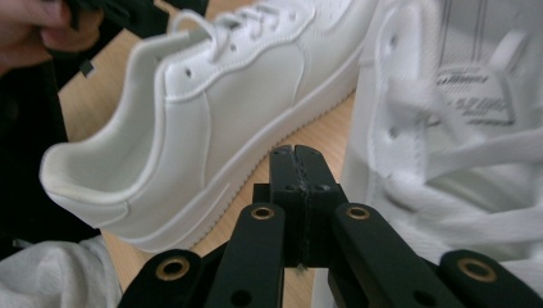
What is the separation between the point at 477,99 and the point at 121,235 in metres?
0.243

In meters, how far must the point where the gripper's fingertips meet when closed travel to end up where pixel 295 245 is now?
0.038

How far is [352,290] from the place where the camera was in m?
0.063

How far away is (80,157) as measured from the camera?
17.6cm

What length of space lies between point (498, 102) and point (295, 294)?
171mm

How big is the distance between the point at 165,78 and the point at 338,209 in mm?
113

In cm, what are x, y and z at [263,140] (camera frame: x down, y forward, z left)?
(-0.9, 20.0, 0.5)

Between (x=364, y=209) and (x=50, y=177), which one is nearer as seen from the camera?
(x=364, y=209)

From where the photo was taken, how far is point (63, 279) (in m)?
0.242

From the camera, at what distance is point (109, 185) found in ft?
0.633

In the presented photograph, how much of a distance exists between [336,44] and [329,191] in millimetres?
140

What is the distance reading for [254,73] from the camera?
0.165 m

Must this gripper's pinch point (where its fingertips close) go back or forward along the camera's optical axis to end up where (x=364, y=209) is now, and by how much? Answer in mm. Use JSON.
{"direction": "back", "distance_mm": 39}

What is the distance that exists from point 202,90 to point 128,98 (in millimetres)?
72

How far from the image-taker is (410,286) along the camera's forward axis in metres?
0.048

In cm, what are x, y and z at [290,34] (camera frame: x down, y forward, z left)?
(-7.4, 17.3, -1.2)

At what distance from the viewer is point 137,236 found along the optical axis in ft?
0.591

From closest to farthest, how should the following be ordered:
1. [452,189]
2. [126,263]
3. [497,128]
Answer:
[452,189]
[497,128]
[126,263]

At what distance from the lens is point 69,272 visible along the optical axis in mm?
246

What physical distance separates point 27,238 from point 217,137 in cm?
31.5

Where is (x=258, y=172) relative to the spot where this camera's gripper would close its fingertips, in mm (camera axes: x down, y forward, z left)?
(8, 106, 19)

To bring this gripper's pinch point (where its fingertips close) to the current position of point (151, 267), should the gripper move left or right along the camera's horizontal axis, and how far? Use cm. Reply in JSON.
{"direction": "left", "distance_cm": 3.3}

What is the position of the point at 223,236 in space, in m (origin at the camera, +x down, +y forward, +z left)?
(0.061, 0.204, 0.035)

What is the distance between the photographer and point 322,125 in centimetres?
21.5

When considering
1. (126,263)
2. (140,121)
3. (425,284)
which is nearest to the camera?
(425,284)

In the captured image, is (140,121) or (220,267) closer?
(220,267)
